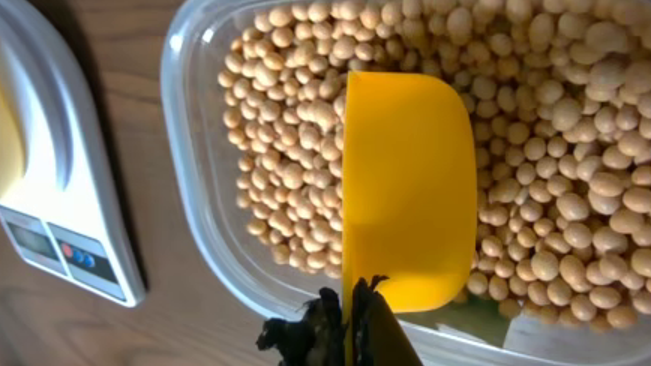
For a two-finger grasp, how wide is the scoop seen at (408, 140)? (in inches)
1.3 in
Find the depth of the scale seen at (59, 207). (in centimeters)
33.5 cm
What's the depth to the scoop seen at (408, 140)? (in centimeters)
11.7 cm
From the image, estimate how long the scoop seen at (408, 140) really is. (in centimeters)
5.9 cm
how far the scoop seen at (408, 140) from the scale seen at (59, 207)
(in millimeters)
304 mm
